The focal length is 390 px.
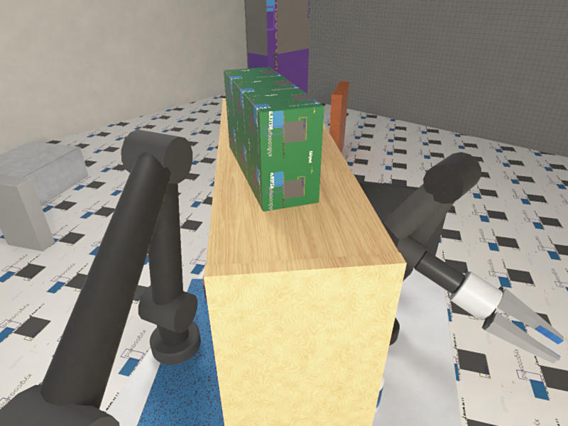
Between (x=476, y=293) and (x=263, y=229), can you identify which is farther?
(x=476, y=293)

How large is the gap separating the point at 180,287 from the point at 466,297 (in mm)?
533

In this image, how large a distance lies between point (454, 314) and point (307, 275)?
1.716m

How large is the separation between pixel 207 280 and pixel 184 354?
2.014 ft

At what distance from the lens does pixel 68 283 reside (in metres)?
1.955

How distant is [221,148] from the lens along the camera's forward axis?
1.671 ft

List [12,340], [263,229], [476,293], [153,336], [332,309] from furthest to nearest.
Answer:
[12,340] > [153,336] > [476,293] > [263,229] > [332,309]

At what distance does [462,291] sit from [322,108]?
466 mm

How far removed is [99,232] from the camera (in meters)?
2.340

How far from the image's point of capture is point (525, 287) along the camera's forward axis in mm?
1936

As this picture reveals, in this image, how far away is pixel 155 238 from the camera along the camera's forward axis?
72.2 cm

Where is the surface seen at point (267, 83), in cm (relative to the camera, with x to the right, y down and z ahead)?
(-1.7, -13.5, 40.6)

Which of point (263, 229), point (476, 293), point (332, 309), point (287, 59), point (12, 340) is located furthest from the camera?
point (12, 340)

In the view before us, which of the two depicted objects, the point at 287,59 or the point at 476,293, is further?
the point at 476,293

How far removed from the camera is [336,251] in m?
0.321

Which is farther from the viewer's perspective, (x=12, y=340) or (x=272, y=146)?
(x=12, y=340)

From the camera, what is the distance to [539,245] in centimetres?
223.4

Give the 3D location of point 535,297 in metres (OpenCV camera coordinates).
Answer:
(1.212, 0.409, 1.873)

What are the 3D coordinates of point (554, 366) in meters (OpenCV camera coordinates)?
(1.076, 0.611, 1.545)

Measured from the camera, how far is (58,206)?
2.595m

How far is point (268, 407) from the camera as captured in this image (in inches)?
15.36

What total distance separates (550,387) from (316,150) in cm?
164.2

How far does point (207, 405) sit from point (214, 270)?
22.73 inches
